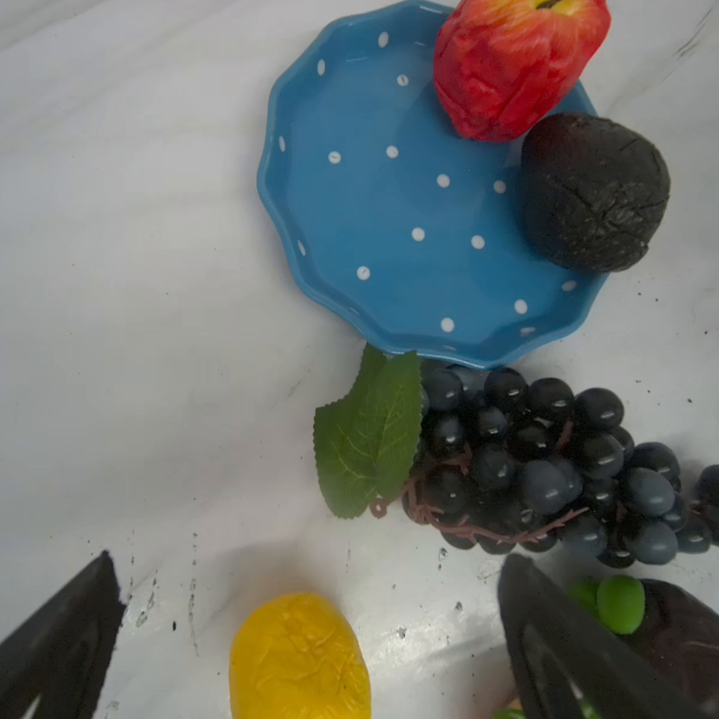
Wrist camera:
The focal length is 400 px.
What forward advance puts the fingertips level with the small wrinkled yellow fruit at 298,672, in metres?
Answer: 0.020
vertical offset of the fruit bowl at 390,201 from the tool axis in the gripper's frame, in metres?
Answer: 0.057 up
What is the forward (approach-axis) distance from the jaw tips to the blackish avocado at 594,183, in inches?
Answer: 4.7
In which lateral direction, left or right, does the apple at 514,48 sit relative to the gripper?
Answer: right
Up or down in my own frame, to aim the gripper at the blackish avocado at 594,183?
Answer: up
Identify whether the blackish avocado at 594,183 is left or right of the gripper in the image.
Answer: right
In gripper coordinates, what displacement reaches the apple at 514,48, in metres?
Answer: 0.086 right; 0.118 up; 0.143 forward
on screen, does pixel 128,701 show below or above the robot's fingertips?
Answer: below
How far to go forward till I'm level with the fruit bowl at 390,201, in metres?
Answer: 0.166
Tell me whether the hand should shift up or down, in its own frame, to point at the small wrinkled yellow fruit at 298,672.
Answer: down
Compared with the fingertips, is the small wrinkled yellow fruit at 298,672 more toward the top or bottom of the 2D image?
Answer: bottom
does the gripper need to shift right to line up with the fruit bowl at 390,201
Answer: yes
